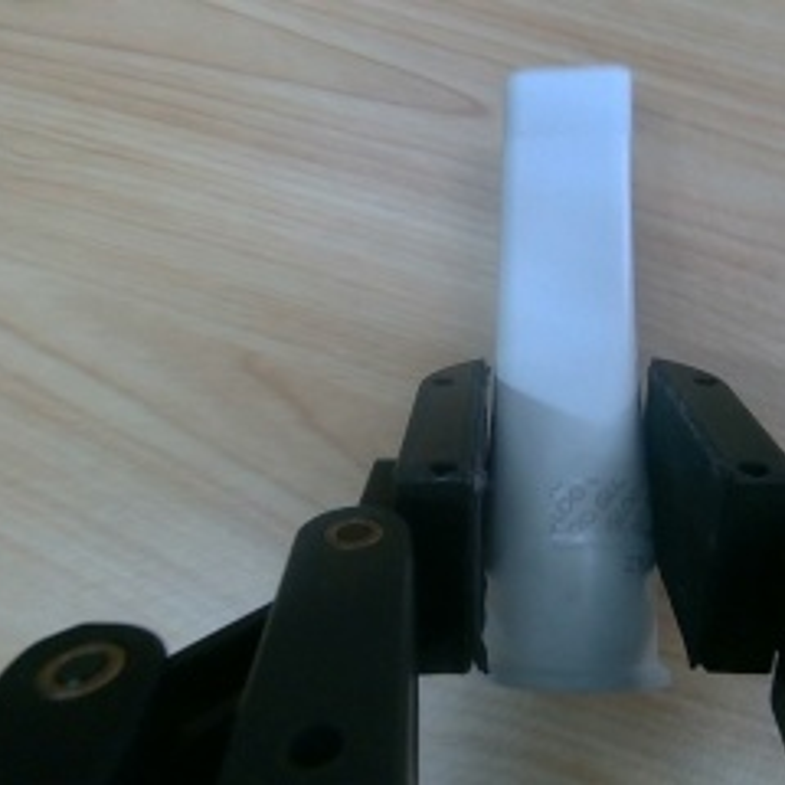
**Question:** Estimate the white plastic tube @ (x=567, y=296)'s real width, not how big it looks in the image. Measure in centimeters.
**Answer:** 1.9 cm

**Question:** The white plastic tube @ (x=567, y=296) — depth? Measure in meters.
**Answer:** 0.098 m

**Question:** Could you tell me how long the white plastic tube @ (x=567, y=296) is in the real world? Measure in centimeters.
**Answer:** 8.5 cm

